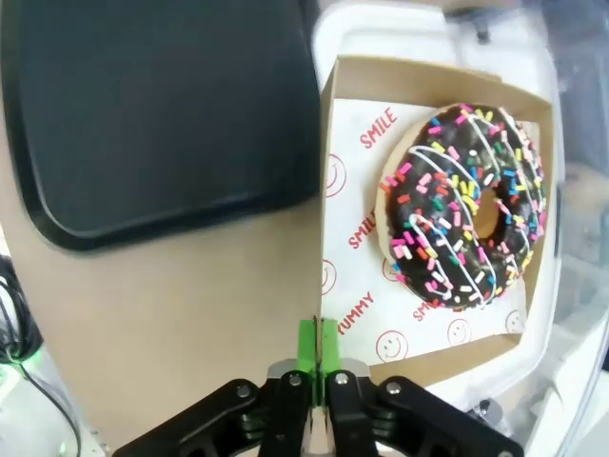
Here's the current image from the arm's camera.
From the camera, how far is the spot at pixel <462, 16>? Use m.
Maybe 0.231 m.
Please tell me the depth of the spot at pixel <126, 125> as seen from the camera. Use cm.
Somewhere near 22.7 cm.
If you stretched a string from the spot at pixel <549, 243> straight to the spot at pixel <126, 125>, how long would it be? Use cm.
48.5 cm or so.
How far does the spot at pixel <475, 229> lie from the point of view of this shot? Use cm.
Somewhere near 13.2 cm.
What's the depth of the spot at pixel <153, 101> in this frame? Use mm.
It's 229 mm away.
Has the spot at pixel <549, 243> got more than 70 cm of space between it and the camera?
no
